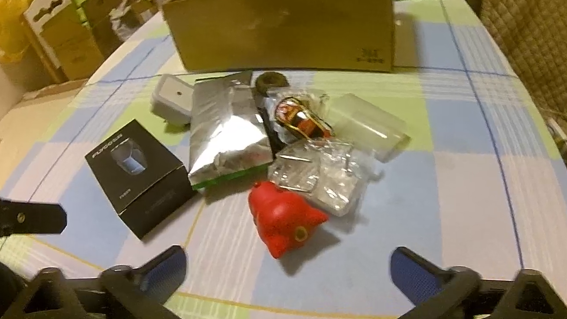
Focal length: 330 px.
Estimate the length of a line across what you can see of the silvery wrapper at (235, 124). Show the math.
Physical size ~ 7.6 cm
Opposite edges: (190, 136), (261, 118)
Apparent size = sqrt((261 - 190)**2 + (136 - 118)**2) = 73 px
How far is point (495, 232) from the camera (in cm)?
24.1
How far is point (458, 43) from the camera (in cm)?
46.2
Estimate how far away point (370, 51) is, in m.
0.407
